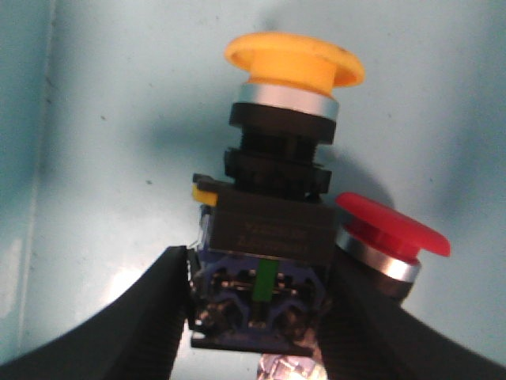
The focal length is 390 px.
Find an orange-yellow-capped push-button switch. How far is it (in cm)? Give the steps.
Position in the image: (310, 63)
Edge pixels: (225, 50), (363, 74)
Span in the image = sqrt((363 - 225)^2 + (74 - 50)^2) = 140 px
True span: about 3.8 cm
Depth = focal length * true span / span in the image = 390 * 3.8 / 140 = 10.6 cm
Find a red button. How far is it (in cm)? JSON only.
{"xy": [382, 227], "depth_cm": 12.4}
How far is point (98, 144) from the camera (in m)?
0.15
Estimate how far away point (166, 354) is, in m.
0.06
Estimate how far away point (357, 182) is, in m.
0.15
